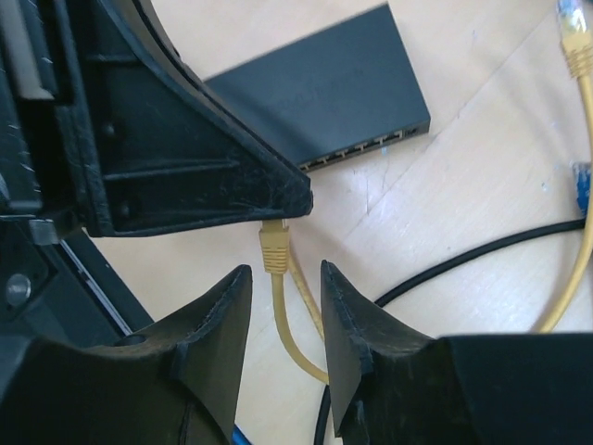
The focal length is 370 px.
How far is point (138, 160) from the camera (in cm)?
13.4
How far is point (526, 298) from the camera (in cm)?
23.6
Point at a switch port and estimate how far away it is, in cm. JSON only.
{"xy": [357, 152], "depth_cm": 27.4}
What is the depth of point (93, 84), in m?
0.115
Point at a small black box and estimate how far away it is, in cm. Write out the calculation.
Position in the image: (314, 92)
Edge pixels: (295, 40), (344, 158)
Size in the image = √((344 - 295)² + (158 - 40)²) = 128 px
Physical size ≈ 10.2 cm
Distance from the camera = focal length · physical size / size in the image = 370 · 10.2 / 128 = 29.5 cm
